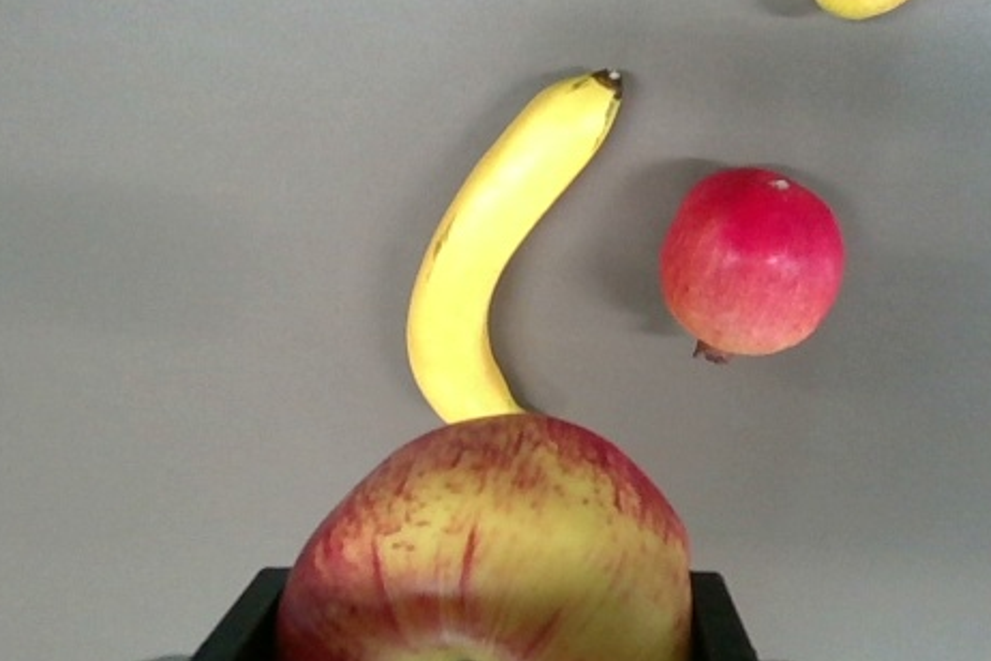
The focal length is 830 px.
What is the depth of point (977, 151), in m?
0.38
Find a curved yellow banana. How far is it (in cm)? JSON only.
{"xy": [550, 142], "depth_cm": 34.8}
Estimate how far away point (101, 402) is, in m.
0.45
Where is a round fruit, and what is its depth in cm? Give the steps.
Position in the image: (751, 262)
Endpoints: (735, 168), (767, 352)
Apparent size = sqrt((767 - 735)^2 + (352 - 168)^2) = 187 px
True size: about 7.9 cm
Depth = focal length * true size / apparent size = 830 * 7.9 / 187 = 35.1 cm
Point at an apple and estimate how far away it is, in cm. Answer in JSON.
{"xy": [483, 617], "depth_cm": 11.9}
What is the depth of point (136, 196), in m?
0.40
